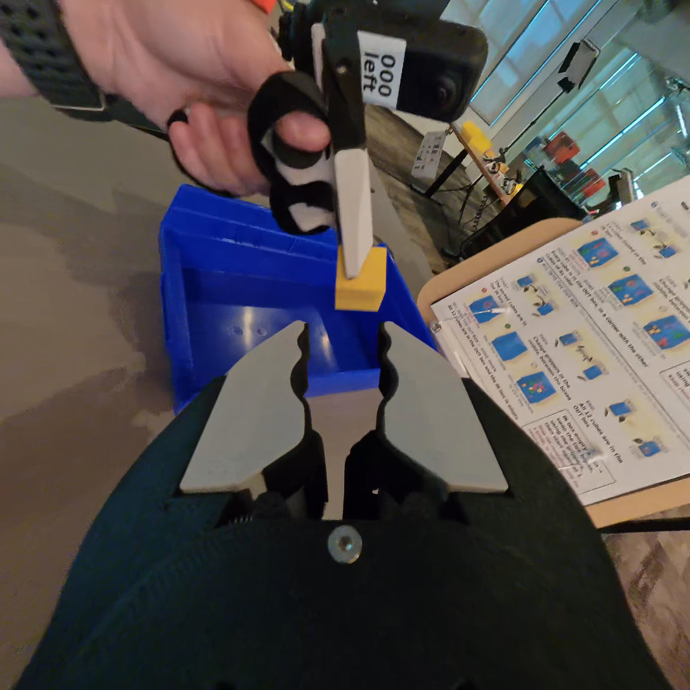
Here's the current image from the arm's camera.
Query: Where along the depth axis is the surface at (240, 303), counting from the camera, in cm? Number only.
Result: 37.1
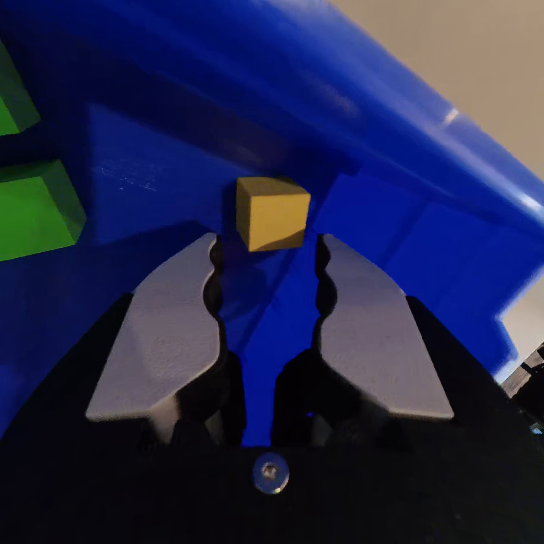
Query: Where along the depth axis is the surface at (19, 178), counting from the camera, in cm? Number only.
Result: 9.2
